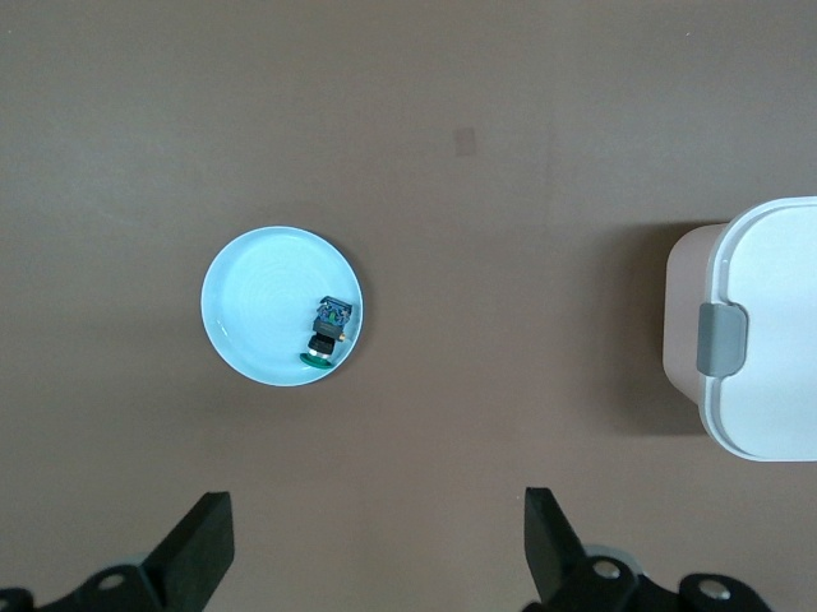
Measured left/right from the fingertips, the light blue plate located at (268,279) sits 16 cm to the left.
Ignoring sideways offset, the light blue plate is ahead of the fingertips along the gripper's axis by 41 cm.
